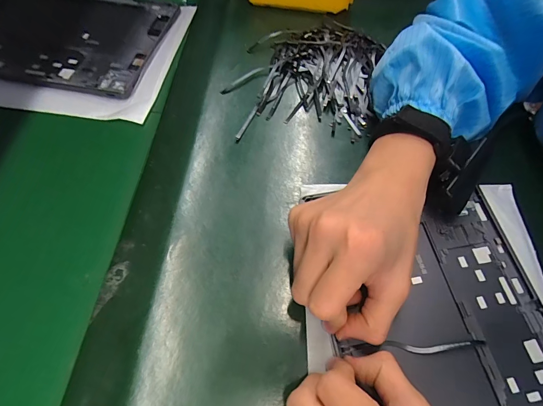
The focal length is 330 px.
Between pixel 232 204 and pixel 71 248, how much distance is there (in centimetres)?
13.5

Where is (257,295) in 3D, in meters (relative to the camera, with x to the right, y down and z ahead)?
(-0.010, 0.072, 0.252)

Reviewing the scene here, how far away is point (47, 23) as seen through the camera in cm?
41.9

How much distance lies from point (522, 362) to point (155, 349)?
0.265 meters

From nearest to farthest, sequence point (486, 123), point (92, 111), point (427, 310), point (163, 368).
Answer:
point (163, 368) → point (427, 310) → point (486, 123) → point (92, 111)

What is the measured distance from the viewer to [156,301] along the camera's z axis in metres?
0.245

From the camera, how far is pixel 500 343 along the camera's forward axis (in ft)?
0.750

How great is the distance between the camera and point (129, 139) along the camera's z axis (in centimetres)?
32.9

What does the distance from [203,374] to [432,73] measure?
294 mm

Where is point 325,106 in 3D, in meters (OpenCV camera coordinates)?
(0.058, -0.101, 0.346)

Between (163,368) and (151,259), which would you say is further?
(151,259)

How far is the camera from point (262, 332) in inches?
9.39

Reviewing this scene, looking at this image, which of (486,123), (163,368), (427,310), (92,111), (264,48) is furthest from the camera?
(264,48)

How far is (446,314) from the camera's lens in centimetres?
24.2

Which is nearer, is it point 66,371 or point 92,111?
point 66,371

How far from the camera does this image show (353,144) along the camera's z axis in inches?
12.75

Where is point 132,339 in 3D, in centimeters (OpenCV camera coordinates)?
(-9.6, 9.5, 23.1)

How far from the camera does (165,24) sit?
1.342ft

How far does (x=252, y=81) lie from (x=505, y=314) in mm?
326

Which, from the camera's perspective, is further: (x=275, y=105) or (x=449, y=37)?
(x=275, y=105)

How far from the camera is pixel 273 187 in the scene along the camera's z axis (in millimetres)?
298

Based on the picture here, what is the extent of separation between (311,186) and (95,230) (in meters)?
0.188

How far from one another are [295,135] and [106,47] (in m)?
0.243
